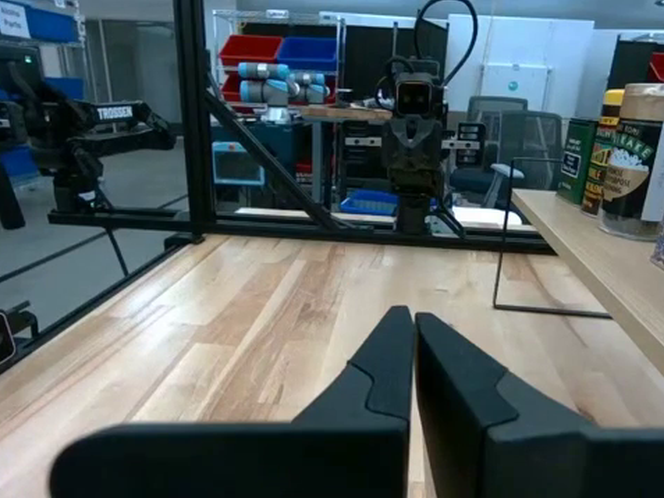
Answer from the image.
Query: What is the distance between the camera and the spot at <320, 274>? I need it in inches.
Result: That's 25.0 inches.
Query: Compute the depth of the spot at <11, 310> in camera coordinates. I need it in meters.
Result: 0.435 meters.
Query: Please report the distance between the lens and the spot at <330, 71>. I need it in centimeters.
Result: Roughly 336.4 centimeters from the viewpoint.
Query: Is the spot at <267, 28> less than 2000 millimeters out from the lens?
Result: No
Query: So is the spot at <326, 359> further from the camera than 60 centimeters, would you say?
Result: No
